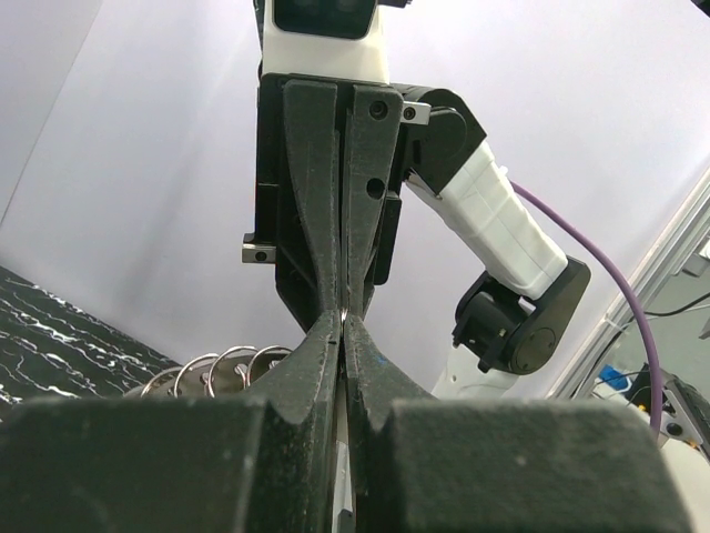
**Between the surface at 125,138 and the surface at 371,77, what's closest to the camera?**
surface at 371,77

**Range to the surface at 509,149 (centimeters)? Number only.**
72.5

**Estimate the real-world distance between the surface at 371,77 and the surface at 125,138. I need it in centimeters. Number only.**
69.2

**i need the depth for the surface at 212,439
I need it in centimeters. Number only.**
3.6

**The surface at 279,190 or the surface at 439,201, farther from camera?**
surface at 439,201

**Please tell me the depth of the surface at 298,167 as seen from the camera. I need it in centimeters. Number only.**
18.0

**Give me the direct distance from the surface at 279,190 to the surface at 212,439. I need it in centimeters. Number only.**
17.9

